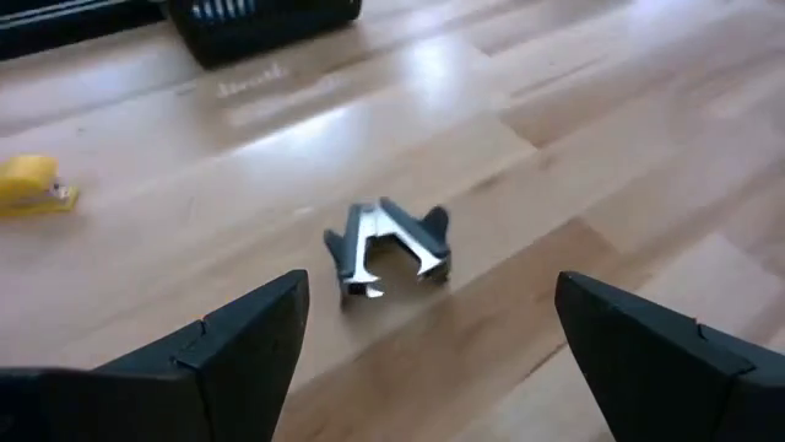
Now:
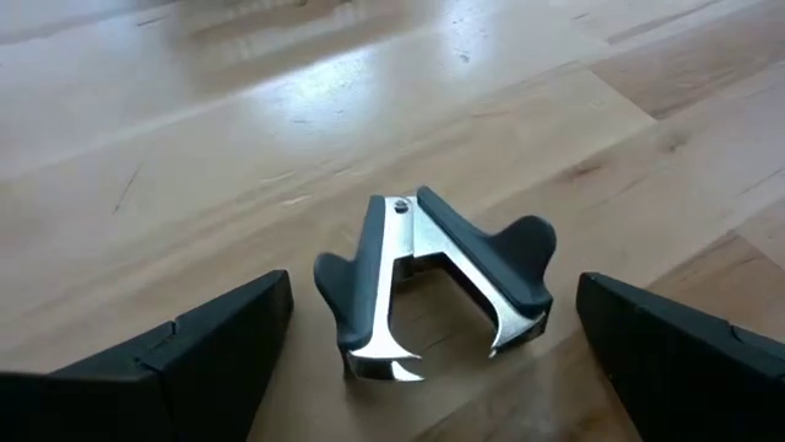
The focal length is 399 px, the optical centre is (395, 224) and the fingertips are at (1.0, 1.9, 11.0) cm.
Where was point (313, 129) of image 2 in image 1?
[309, 163]
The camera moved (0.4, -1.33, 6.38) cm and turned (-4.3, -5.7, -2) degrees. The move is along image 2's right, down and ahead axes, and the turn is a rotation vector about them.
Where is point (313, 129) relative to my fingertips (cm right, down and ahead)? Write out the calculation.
Same point in image 1: (309, 163)
Lens distortion: small
With the camera's turn undone = (309, 163) rotated by (4.3, 5.7, 2) degrees = (352, 131)
Parallax in x = 352 - 313 = 39 px
Pixels from centre = 352 - 395 = -43 px
Depth = (focal length * move right - pixels from centre * move ahead) / parallax = (399 * 0.4 - (-43) * 6.38) / 39 = (159.6 - (-274.34)) / 39 = 433.94 / 39 = 11.1 cm
Right of the camera = (x - centre x) * depth / focal length = (313 - 395) * 11.1 / 399 = -2.3 cm
Down from the camera = (y - centre y) * depth / focal length = (129 - 224) * 11.1 / 399 = -2.6 cm
From the fingertips = (right, down, depth) - fingertips = (-2.3, -2.6, 11.1) - (1.0, 1.9, 11.0) = (-3.3, -4.5, 0.1) cm
Between the fingers? no
